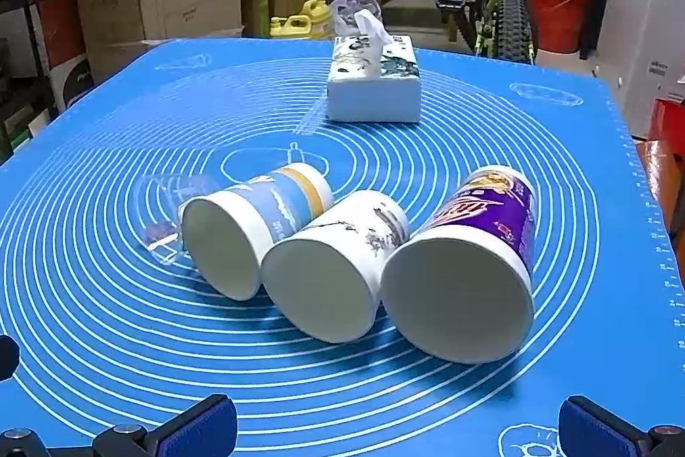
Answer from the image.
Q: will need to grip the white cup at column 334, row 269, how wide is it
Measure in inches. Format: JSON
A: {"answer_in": 2.4}
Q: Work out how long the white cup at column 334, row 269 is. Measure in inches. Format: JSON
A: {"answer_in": 3.6}
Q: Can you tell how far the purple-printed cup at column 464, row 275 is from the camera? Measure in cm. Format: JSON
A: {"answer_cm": 25.0}
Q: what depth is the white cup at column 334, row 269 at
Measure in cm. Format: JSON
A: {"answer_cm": 26.0}
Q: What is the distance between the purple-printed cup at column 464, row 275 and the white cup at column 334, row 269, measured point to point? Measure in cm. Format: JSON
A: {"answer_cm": 6.7}
